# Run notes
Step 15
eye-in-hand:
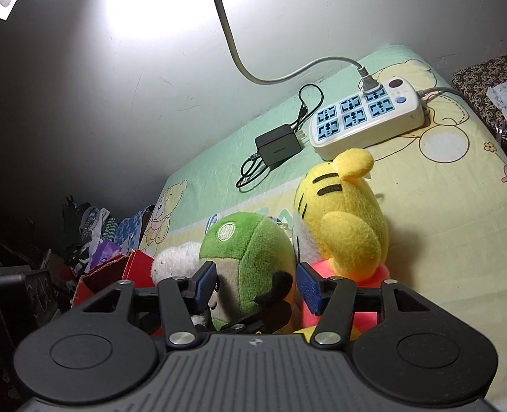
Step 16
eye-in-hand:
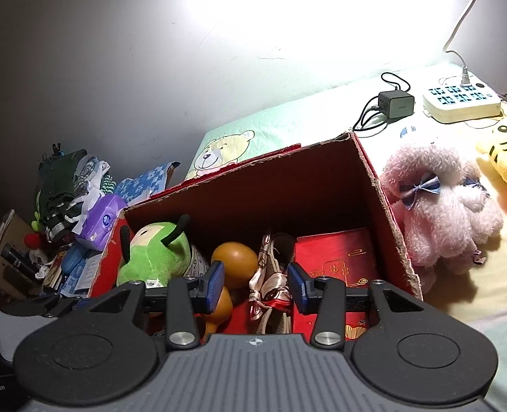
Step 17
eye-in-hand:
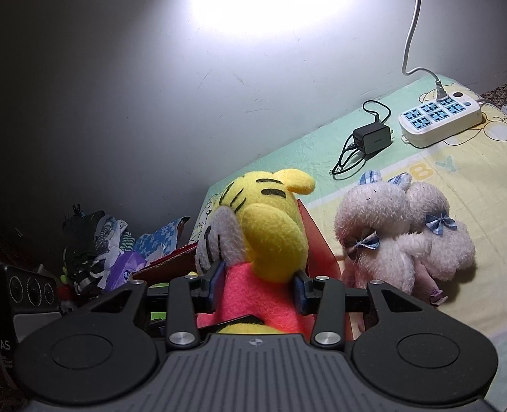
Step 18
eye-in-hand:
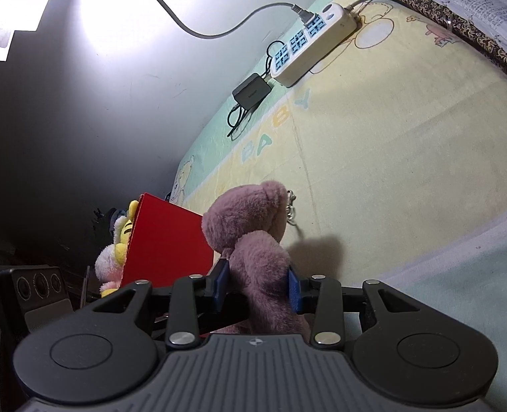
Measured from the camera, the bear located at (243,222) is 5.9 inches away.
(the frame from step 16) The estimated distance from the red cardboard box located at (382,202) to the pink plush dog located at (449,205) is 2.9 inches.
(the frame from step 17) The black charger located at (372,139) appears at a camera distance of 15.5 inches.
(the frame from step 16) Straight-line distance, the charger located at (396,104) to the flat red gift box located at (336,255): 12.2 inches.
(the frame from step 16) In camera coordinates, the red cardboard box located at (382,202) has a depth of 5.7 inches.
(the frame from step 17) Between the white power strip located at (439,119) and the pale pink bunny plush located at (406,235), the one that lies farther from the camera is the white power strip.
